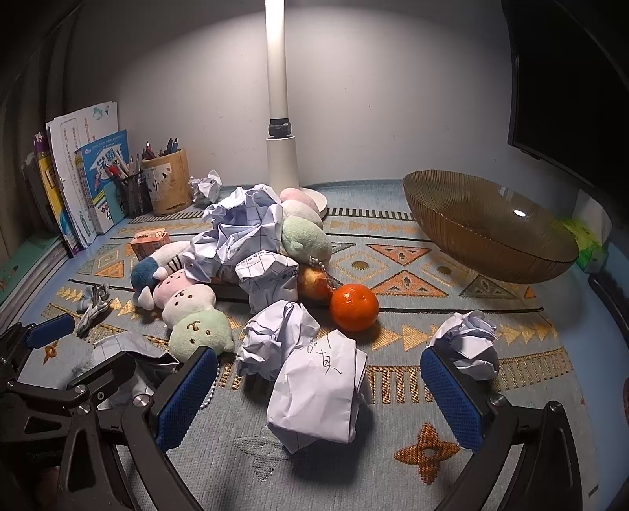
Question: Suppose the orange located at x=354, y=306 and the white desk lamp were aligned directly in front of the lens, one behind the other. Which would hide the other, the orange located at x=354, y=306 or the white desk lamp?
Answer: the orange

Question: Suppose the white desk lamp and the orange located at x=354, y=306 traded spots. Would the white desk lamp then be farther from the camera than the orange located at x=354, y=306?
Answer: no

